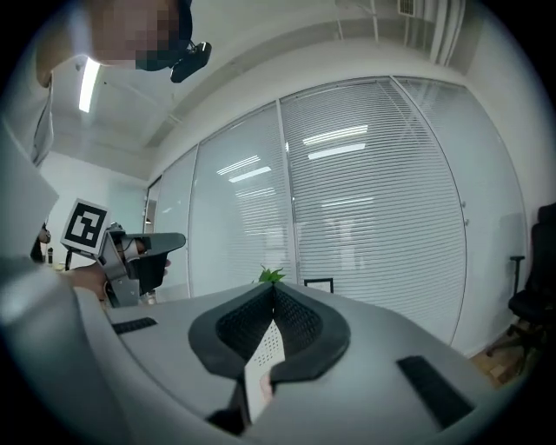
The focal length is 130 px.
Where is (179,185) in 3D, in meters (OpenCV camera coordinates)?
(-1.280, -0.449, 1.452)

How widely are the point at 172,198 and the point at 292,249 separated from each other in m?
1.739

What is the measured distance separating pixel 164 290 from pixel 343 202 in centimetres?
237.6

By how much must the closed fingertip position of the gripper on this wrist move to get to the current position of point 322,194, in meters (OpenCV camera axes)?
(0.274, -0.205, 0.639)

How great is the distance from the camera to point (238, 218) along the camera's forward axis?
974mm

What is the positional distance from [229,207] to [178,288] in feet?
4.012

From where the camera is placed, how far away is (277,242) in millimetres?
821

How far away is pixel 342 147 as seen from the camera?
0.723m

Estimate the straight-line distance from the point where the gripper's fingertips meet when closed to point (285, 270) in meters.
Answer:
0.720

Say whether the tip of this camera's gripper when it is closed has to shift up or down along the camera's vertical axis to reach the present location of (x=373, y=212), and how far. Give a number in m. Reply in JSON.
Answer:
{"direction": "up", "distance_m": 0.093}

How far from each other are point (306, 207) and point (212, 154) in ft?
3.887

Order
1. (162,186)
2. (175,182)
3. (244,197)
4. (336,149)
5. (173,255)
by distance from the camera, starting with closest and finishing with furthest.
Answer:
(336,149) < (244,197) < (173,255) < (175,182) < (162,186)

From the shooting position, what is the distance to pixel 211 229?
1.086 meters

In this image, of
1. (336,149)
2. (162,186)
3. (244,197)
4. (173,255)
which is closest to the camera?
(336,149)

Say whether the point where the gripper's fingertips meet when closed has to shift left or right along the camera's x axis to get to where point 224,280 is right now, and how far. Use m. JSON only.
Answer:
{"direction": "left", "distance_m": 0.418}

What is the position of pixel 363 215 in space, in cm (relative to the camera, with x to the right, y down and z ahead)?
(46.7, -2.6, 63.9)

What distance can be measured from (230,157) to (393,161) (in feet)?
4.124

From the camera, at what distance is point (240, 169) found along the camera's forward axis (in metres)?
1.039

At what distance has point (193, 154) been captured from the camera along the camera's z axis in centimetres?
142.6

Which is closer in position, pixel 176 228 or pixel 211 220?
pixel 211 220

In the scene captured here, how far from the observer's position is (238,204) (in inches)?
39.07

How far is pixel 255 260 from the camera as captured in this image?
0.869 meters

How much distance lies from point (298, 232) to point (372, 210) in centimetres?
43.7

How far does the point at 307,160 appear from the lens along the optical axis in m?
0.809

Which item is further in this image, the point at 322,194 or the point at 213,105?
the point at 213,105

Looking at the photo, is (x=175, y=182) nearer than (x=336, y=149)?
No

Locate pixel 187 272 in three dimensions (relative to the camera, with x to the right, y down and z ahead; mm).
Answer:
(-939, 547, 1155)
